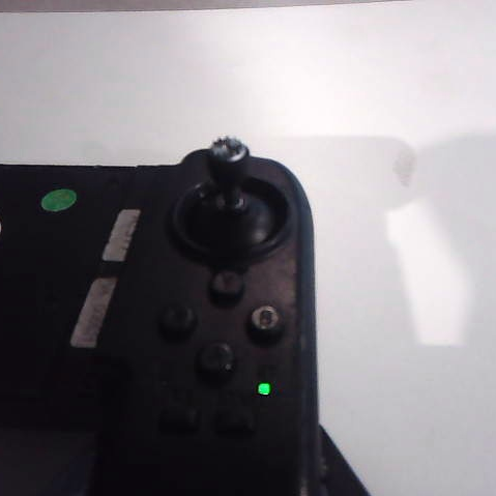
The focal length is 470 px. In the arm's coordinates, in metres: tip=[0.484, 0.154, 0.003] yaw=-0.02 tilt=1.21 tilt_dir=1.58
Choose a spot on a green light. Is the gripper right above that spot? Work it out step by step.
Green light: at (262, 389)
Where the gripper would land: (213, 430)
Offset right in the picture ≈ 0.011 m
Offset up in the picture ≈ 0.003 m
Picture right, in the arm's axes = (cos(yaw), sin(yaw)) = (cos(-0.02), sin(-0.02)) = (1.000, -0.020)
Picture up, in the arm's axes = (-sin(yaw), cos(yaw)) = (0.020, 1.000)
Move = offset right × picture right + offset up × picture up = 0.011 × (1.000, -0.020) + 0.003 × (0.020, 1.000) = (0.011, 0.003) m
New position = tip + move = (0.484, 0.154) + (0.011, 0.003) = (0.495, 0.157) m
Length of the move = √(0.011² + 0.003²) = 0.011 m
Lined up (within 0.02 m)? 0.011 < 0.02, so yes
